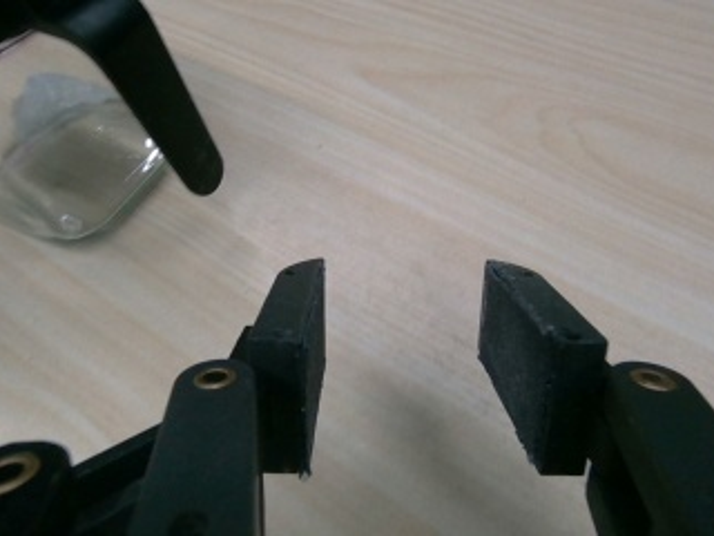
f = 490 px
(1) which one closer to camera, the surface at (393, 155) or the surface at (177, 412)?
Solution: The surface at (177, 412)
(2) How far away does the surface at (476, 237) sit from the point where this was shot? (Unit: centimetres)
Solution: 15.9 cm
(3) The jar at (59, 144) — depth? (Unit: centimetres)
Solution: 19.3 cm
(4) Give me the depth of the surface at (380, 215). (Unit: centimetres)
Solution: 16.6 cm
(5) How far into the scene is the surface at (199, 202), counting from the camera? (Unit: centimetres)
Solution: 17.4 cm
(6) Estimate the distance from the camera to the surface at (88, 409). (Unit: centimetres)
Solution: 13.6 cm
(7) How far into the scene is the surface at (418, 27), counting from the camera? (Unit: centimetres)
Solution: 22.2 cm
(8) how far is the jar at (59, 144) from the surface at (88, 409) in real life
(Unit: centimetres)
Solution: 11.4 cm
